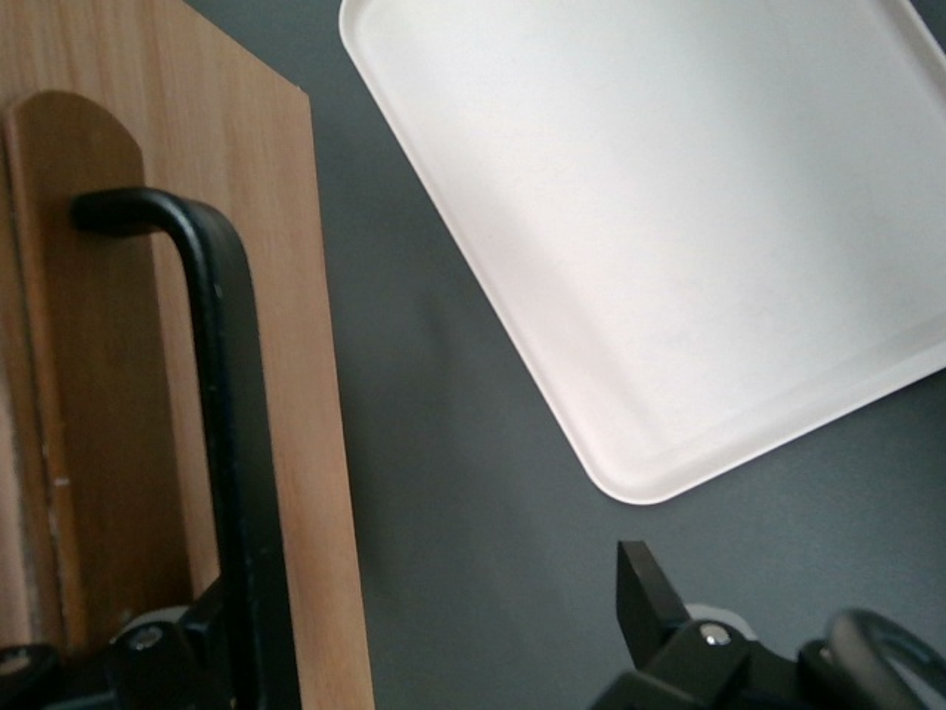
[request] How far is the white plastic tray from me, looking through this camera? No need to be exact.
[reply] Roughly 332mm.
